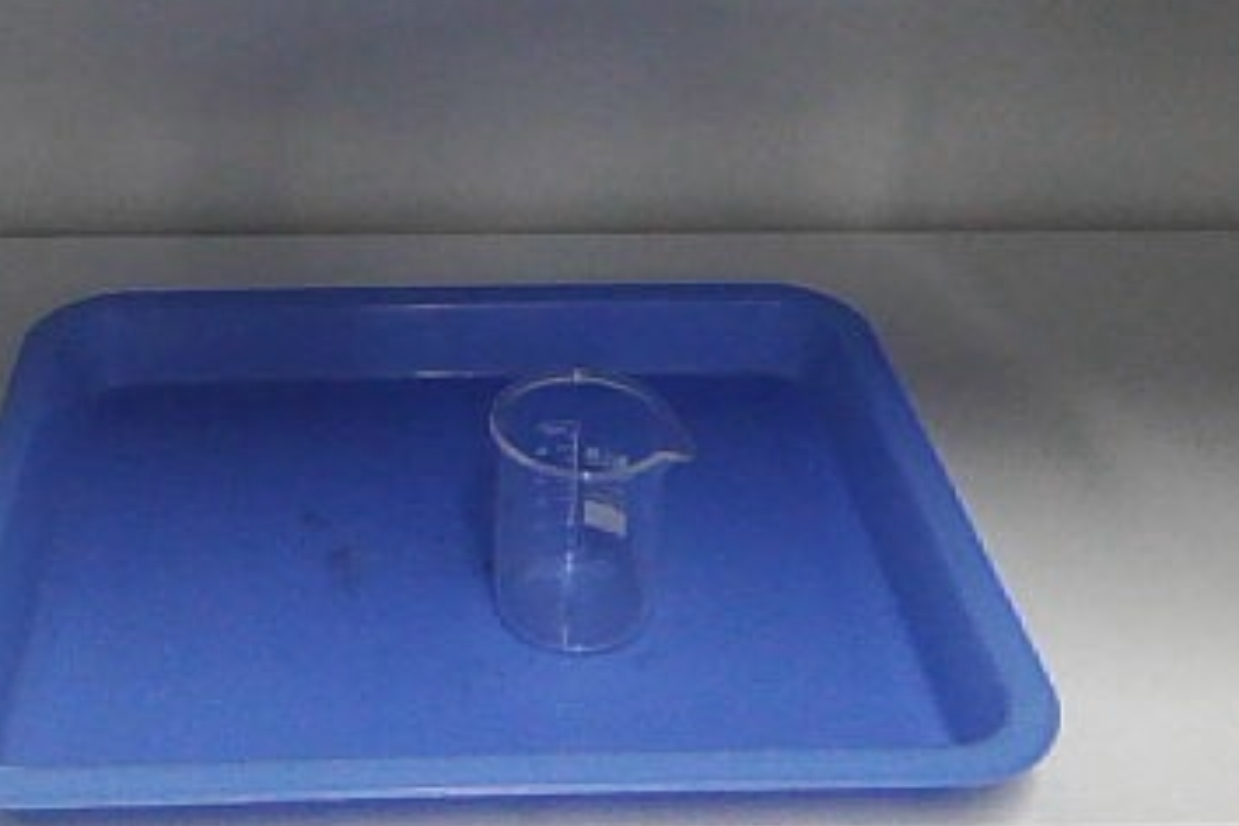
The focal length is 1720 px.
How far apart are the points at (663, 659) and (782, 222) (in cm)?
31.2
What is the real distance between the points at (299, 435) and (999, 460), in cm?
26.7
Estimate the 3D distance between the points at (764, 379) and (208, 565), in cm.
23.8
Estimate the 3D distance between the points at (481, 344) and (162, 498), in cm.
14.4
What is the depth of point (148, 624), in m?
0.565
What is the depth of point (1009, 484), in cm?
64.4
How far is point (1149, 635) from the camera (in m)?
0.569
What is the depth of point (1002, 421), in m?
0.678
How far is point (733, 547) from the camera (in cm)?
60.4
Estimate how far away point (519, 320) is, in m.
0.692
